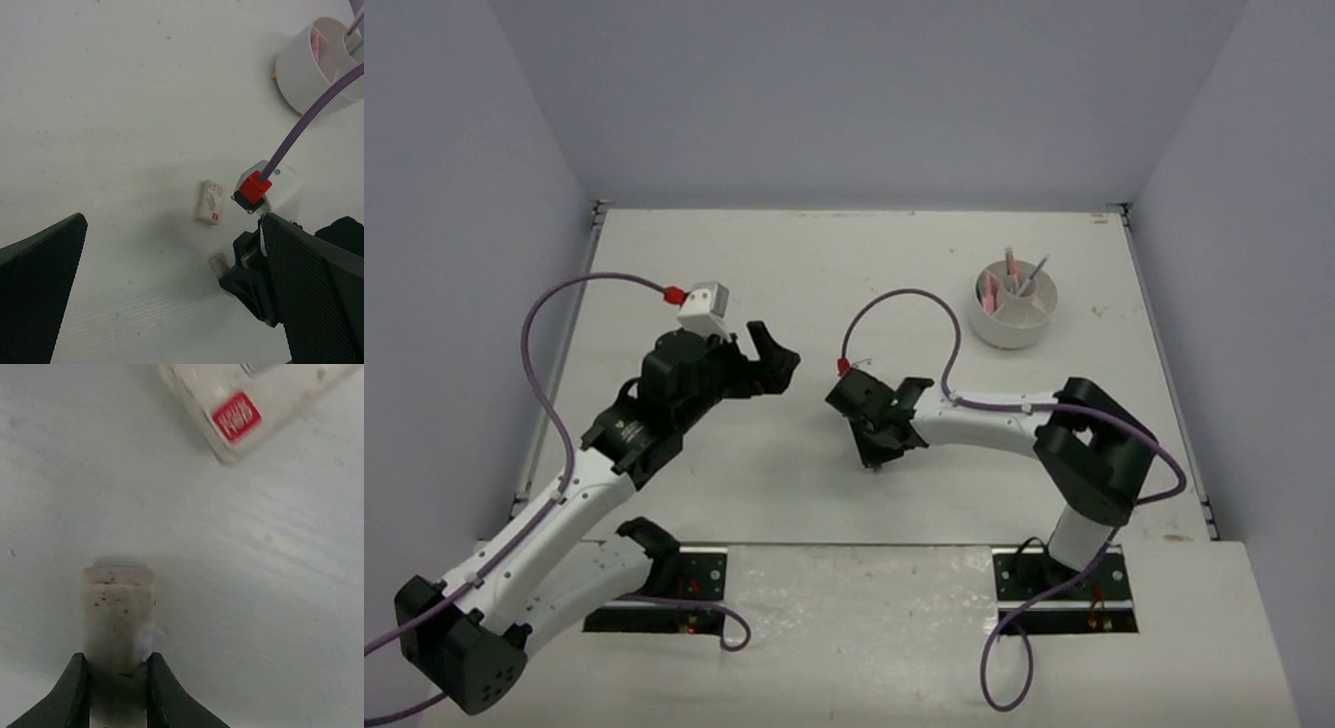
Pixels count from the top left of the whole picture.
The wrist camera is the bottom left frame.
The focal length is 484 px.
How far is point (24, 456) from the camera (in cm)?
12.6
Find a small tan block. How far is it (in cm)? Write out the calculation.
Pixel: (118, 609)
Opposite edges: (83, 651), (151, 651)
Size in the image = 151 - 83 = 68 px
True size: about 1.9 cm
Distance from the camera = focal length * true size / size in the image = 484 * 1.9 / 68 = 13.5 cm
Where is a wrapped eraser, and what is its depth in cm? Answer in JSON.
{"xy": [299, 367], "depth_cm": 9.9}
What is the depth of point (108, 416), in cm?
12.0
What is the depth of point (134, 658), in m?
0.136
